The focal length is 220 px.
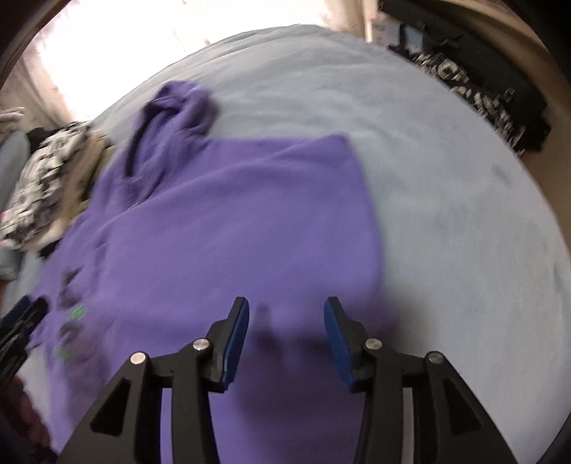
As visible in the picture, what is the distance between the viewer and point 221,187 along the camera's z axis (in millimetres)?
199

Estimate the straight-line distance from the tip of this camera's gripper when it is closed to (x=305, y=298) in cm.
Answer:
1.3

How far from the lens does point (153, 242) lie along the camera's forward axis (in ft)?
0.638

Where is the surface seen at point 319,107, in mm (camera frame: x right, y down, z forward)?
(44, -187, 251)

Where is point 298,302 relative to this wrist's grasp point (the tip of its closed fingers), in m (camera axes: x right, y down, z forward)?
(0.006, 0.000, 0.006)

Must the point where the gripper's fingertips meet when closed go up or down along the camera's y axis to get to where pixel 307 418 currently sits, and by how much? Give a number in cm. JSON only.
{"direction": "down", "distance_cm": 7.1}

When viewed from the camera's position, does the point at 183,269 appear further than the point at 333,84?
No

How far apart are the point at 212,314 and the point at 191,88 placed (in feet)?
1.247

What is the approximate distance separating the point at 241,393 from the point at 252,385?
0.010 metres

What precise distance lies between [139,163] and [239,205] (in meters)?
0.231

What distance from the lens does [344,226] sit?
156 millimetres

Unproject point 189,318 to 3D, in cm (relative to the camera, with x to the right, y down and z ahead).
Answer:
(-7.4, 5.6, 14.8)

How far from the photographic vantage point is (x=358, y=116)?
0.752 feet

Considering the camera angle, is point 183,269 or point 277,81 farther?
point 277,81

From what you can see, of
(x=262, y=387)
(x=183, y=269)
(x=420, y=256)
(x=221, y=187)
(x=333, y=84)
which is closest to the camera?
(x=262, y=387)

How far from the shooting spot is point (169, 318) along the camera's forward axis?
0.151 m

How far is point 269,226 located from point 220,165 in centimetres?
11.0

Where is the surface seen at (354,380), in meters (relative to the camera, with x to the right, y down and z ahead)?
(0.023, 0.046, 0.062)

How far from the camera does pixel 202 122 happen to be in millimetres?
267

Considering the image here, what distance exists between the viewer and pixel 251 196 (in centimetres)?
19.0

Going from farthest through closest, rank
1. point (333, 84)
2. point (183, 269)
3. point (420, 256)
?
point (333, 84) > point (183, 269) > point (420, 256)

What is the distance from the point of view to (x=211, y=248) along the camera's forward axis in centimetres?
17.5

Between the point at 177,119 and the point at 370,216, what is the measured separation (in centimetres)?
28.6

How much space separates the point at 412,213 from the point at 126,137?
1.913 ft

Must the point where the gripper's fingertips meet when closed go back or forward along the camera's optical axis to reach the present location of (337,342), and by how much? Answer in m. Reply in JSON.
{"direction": "back", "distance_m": 0.041}

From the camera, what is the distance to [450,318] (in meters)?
0.117
